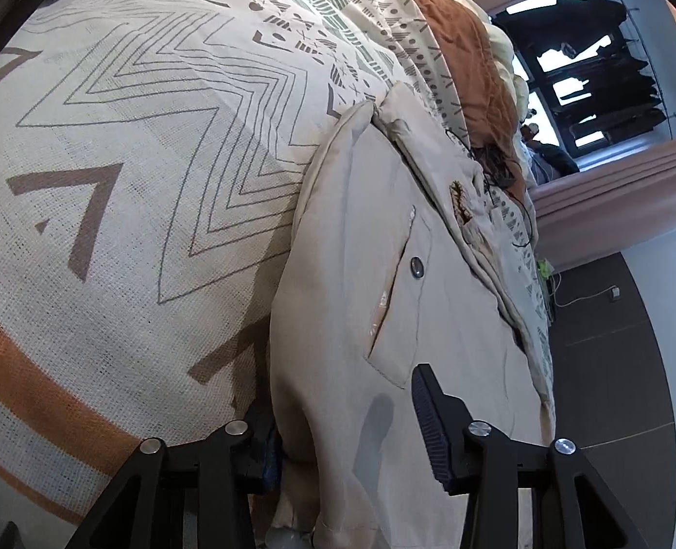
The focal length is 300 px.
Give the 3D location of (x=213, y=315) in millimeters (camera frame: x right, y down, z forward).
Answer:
(-41, 13, 92)

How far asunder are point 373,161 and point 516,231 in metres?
0.78

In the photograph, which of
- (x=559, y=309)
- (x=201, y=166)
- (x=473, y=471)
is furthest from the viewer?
(x=559, y=309)

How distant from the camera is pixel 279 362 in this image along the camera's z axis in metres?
0.09

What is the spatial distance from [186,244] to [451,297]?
219 mm

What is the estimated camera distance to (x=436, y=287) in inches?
8.95

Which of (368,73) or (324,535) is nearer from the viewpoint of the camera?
(324,535)

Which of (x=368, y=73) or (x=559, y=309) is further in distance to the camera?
(x=559, y=309)

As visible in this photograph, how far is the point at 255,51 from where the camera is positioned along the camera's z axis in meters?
0.15

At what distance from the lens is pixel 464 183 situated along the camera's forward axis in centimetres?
48.1

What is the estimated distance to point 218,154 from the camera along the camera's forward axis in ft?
0.36

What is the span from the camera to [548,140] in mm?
2006

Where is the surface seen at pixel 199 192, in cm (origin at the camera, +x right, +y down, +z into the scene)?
(-5.2, -3.1, 10.0)

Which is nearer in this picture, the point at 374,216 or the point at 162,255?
the point at 162,255

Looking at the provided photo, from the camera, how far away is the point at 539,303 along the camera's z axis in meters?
0.84

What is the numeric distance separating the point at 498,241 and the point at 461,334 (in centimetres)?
45.0

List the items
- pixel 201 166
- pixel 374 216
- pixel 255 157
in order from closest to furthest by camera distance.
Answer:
1. pixel 201 166
2. pixel 255 157
3. pixel 374 216

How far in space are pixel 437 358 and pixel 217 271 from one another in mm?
153

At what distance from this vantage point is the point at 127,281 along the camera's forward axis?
0.07 m

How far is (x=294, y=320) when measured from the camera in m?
0.09

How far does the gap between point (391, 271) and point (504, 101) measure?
830 millimetres

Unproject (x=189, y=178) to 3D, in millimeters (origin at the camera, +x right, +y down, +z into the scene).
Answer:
(-56, -36, 98)

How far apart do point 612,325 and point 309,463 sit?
2.23 metres
